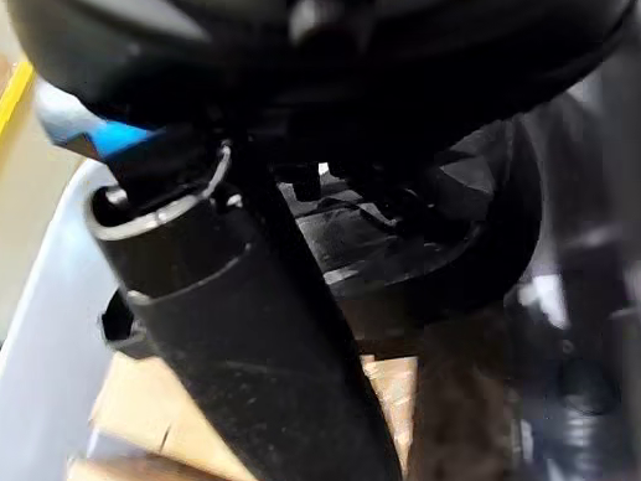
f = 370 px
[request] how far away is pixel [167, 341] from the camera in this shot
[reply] 5.5 cm
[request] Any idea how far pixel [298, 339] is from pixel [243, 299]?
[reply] 1.1 cm
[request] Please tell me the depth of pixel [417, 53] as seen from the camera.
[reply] 5.1 cm
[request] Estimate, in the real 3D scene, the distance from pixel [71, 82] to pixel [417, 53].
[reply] 4.9 cm
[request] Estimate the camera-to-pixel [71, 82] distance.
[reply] 5.3 cm
